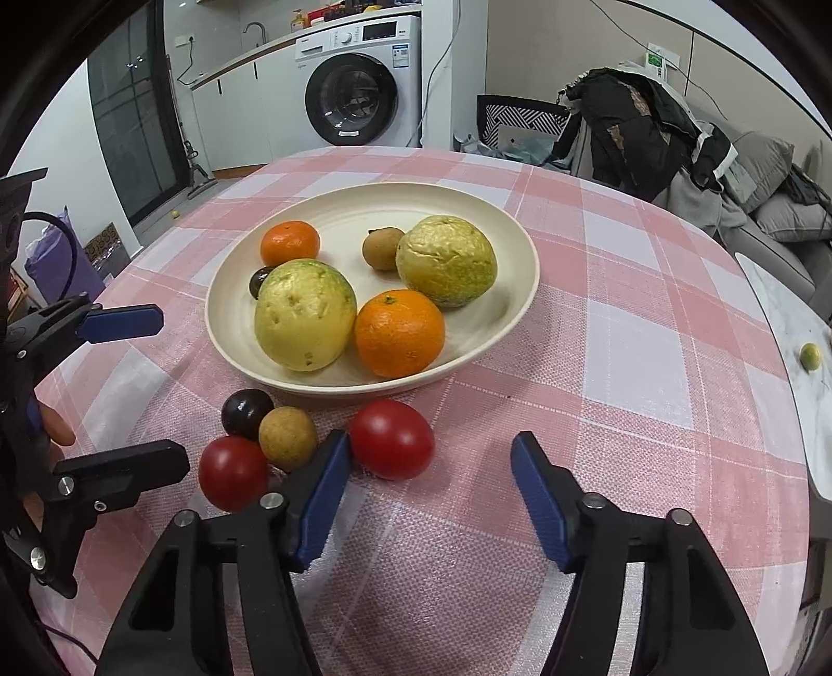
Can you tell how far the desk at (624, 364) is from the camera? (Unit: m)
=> Approx. 0.152 meters.
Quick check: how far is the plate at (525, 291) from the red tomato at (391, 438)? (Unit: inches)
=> Approx. 3.8 inches.
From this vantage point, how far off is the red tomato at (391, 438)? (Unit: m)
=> Approx. 0.104 meters.
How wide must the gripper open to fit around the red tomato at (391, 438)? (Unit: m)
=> Approx. 0.029 meters.
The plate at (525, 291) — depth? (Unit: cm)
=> Approx. 15.0 centimeters.
